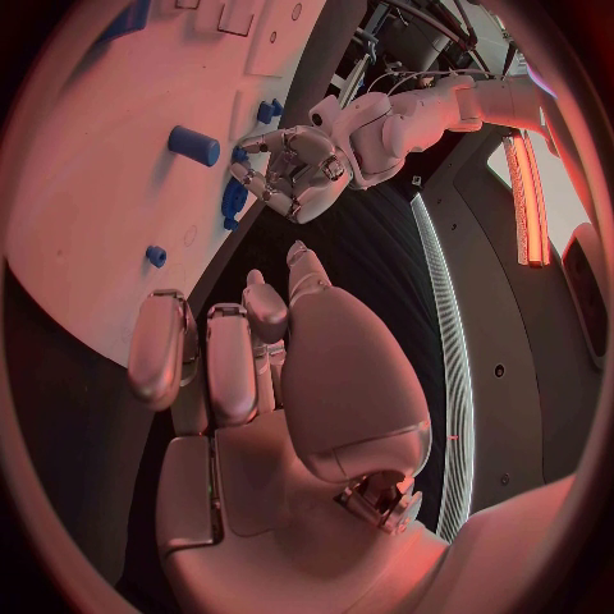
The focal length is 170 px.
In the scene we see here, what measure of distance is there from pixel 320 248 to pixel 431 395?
1.150 metres

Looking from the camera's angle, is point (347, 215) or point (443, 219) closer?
point (347, 215)

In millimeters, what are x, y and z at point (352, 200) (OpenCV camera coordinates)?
(416, -713, 1303)

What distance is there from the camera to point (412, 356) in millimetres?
1014

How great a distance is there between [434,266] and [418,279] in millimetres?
505

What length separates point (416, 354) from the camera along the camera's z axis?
3.419ft

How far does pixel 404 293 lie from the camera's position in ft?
4.017

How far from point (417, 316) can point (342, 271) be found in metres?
0.807

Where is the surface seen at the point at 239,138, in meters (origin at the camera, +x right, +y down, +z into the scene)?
(-0.084, -0.179, 0.180)

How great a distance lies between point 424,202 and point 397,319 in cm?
206.0

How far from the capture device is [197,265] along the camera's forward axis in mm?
232

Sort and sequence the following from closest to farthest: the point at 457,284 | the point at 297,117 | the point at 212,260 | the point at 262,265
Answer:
the point at 212,260 < the point at 297,117 < the point at 262,265 < the point at 457,284

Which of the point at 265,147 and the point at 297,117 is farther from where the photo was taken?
the point at 297,117

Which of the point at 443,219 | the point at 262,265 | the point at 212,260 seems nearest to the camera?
the point at 212,260

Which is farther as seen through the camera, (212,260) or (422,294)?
(422,294)

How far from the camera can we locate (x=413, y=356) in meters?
1.019

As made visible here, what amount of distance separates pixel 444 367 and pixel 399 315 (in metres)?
0.680

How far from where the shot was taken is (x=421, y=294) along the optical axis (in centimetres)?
138.7

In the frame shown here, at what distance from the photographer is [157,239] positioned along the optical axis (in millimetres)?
123

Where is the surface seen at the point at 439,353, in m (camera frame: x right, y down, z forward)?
(1.211, 0.335, 1.220)

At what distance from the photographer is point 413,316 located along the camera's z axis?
118.7cm

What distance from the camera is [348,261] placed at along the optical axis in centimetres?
99.0

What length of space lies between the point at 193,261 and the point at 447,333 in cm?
187.5
